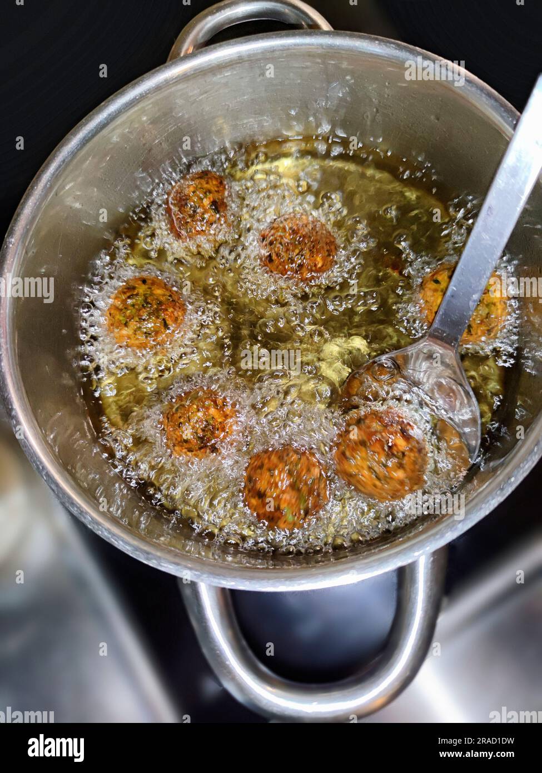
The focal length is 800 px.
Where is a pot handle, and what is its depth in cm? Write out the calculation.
Location: (321, 695)
Edges: (212, 668), (430, 638)
Apparent size = sqrt((430 - 212)^2 + (668 - 638)^2) = 220 px
Actual size: about 9.7 cm
Distance from the camera = focal length * actual size / apparent size = 800 * 9.7 / 220 = 35.3 cm
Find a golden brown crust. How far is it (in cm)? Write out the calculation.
Location: (381, 455)
Edges: (346, 426), (421, 486)
Apparent size = sqrt((421 - 346)^2 + (486 - 426)^2) = 96 px
Actual size: about 3.7 cm
Distance from the camera = focal length * actual size / apparent size = 800 * 3.7 / 96 = 30.8 cm
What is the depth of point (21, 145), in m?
0.39
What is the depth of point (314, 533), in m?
0.32
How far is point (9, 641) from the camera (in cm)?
38.2
